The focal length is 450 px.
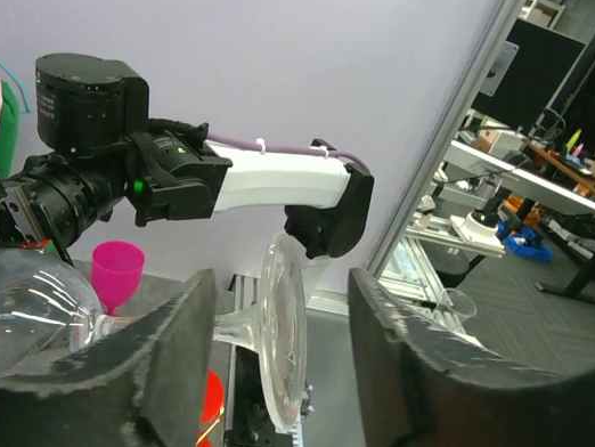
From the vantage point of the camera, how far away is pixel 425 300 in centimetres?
116.5

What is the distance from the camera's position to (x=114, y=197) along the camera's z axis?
32.8cm

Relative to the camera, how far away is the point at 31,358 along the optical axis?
0.501ft

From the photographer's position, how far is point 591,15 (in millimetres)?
4206

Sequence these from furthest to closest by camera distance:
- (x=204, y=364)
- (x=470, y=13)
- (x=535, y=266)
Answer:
(x=535, y=266) > (x=470, y=13) > (x=204, y=364)

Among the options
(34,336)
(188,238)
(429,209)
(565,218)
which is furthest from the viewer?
(565,218)

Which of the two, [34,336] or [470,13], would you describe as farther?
[470,13]

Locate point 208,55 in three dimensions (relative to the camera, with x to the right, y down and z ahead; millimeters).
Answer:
(-151, -283, 737)

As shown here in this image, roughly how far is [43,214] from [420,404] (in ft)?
0.794

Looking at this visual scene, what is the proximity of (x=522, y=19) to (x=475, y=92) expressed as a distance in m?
0.193

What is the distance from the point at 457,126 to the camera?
0.844 metres

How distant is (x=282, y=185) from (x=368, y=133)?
449 millimetres

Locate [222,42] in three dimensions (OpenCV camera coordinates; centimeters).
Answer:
(-12.4, -30.1, 72.8)

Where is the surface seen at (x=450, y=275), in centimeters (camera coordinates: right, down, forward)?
(55.9, 18.9, 164.0)

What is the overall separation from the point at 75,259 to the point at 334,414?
59.2 cm

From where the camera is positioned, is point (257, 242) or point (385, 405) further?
point (257, 242)

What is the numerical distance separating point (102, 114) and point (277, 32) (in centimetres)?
51.8

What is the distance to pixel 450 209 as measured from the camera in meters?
1.549

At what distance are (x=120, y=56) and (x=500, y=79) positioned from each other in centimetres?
74.8

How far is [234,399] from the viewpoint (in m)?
0.751

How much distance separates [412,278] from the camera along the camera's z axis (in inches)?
48.51

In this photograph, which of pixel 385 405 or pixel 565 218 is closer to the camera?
pixel 385 405

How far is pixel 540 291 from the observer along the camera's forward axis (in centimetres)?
296.7
